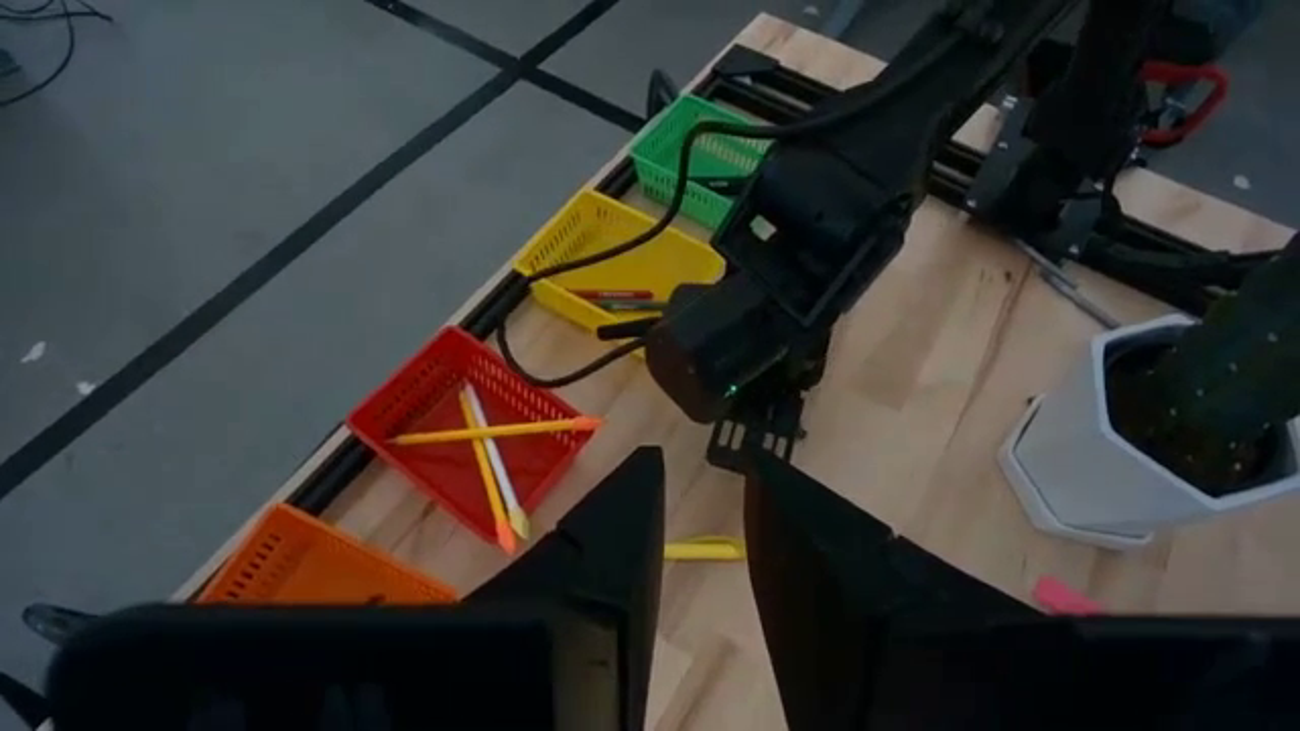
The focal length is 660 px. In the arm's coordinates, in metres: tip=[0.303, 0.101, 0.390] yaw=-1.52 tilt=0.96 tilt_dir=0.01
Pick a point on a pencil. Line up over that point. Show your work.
Pencil: pixel (516, 514)
Going straight down, the gripper lands: below the picture
Offset right in the picture ≈ -0.086 m
Offset up in the picture ≈ 0.125 m
Picture right, in the arm's axes = (cos(yaw), sin(yaw)) = (cos(-1.52), sin(-1.52)) = (0.051, -0.999)
Picture up, in the arm's axes = (-sin(yaw), cos(yaw)) = (0.999, 0.051)
Move = offset right × picture right + offset up × picture up = -0.086 × (0.051, -0.999) + 0.125 × (0.999, 0.051) = (0.120, 0.092) m
Goal = tip + move = (0.303, 0.101) + (0.120, 0.092) = (0.423, 0.193) m
Distance to move = √(0.120² + 0.092²) = 0.151 m
Lined up already (within 0.02 m)? 0.151 ≥ 0.02, so no
